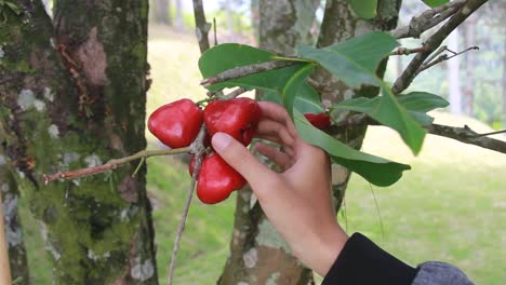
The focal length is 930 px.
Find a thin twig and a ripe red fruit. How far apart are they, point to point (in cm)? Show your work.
Thin twig: at (111, 164), depth ≈ 81.6 cm
Ripe red fruit: at (232, 118), depth ≈ 86.7 cm
Offset across the image ≈ 11.3 cm
Depth offset = 86.7 - 81.6 = 5.1 cm
Straight-line distance = sqrt(offset across the image^2 + depth offset^2) = sqrt(11.3^2 + 5.1^2) = 12.4 cm
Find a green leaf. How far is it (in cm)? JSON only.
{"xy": [351, 155], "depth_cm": 78.3}
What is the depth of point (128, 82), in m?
1.279
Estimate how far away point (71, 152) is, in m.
1.233
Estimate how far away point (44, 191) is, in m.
1.249
